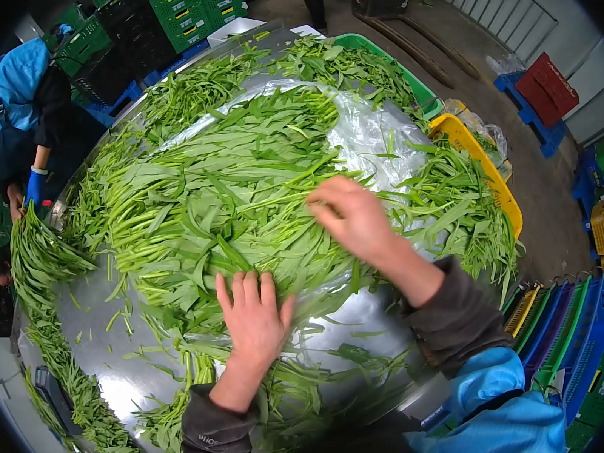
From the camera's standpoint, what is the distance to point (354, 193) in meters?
0.277

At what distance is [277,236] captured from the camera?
392 millimetres

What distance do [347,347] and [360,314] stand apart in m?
0.074

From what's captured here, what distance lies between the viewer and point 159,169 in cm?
35.5

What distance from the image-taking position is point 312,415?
375 millimetres

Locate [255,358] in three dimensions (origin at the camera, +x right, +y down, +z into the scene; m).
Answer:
(-0.063, 0.178, 0.275)

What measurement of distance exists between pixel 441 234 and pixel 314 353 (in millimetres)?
376

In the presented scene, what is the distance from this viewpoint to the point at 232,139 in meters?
0.420

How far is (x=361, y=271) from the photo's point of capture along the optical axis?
0.422 meters

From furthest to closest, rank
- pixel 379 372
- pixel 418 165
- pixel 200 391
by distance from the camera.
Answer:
1. pixel 418 165
2. pixel 379 372
3. pixel 200 391

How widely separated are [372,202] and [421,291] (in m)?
0.129

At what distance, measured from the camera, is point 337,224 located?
284 mm

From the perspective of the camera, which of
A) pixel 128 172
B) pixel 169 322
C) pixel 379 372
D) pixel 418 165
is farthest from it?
pixel 418 165

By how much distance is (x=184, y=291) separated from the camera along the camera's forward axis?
314 mm

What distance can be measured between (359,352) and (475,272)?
0.328 m

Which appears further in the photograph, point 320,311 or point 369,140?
point 369,140

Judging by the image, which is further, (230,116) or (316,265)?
(230,116)

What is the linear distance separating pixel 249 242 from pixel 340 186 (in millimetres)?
190

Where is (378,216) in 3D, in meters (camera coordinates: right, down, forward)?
(0.091, -0.012, 0.269)

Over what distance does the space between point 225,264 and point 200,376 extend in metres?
0.280

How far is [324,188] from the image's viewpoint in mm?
299

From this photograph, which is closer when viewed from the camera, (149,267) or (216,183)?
(149,267)

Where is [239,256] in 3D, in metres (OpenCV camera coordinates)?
(-0.101, 0.049, 0.362)
